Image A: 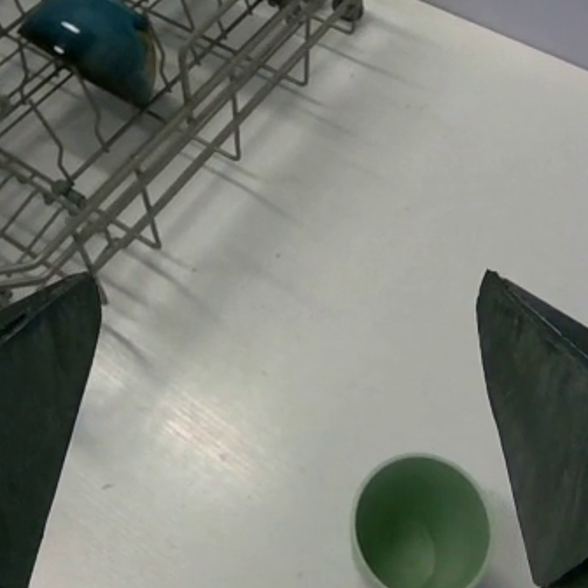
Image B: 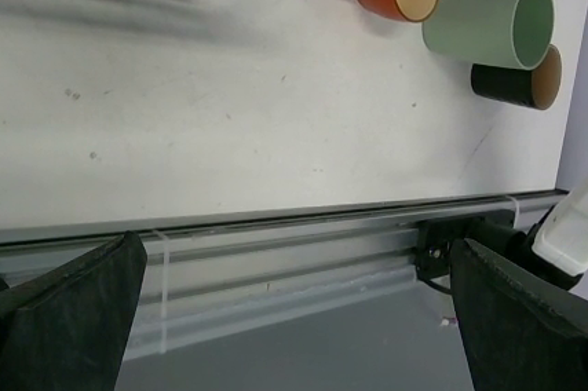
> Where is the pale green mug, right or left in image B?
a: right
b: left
a
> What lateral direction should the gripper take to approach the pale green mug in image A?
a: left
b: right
b
